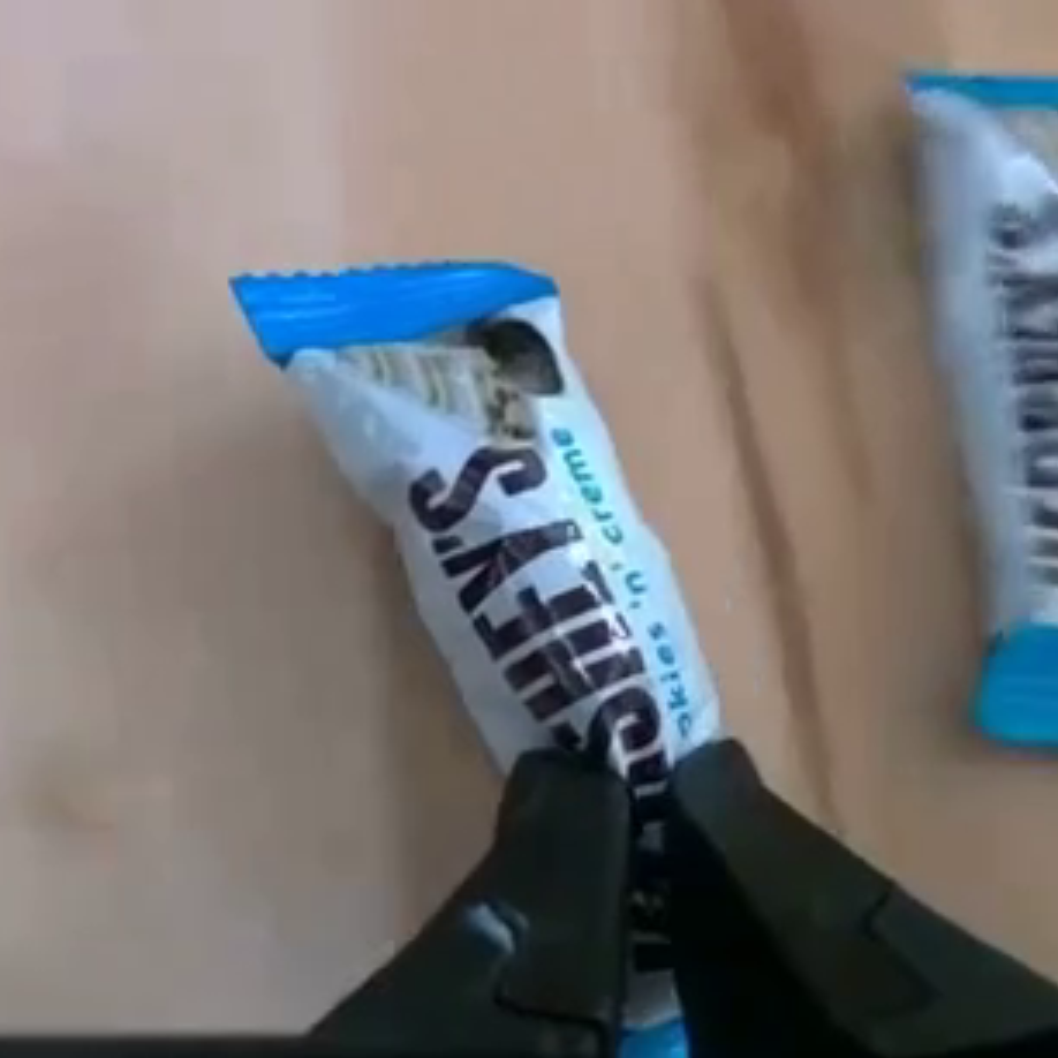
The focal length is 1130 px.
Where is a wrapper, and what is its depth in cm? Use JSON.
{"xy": [416, 347], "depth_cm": 10.7}
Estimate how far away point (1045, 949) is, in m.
0.12
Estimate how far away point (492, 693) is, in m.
0.11
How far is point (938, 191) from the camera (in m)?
0.14
